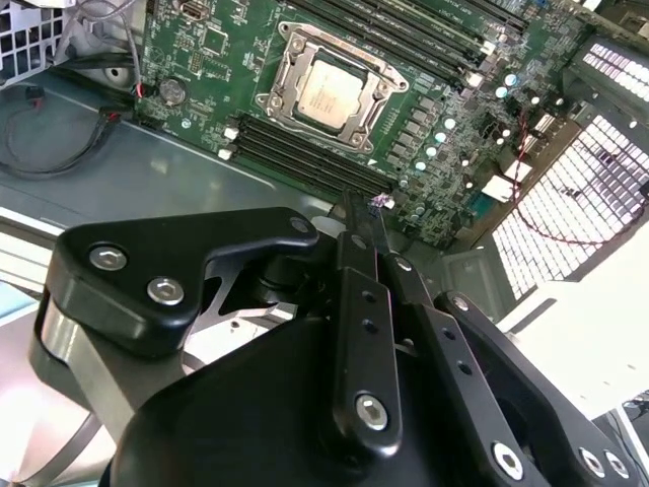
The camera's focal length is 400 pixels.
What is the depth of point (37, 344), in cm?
8.1
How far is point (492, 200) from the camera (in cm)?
33.7
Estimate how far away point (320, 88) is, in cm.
30.0
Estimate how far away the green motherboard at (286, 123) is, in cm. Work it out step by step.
Real size ≈ 29.5 cm
Endpoints: (155, 123), (520, 123)
Apparent size = 520 − 155 = 365 px
Distance = focal length × real size ÷ apparent size = 400 × 29.5 ÷ 365 = 32.3 cm
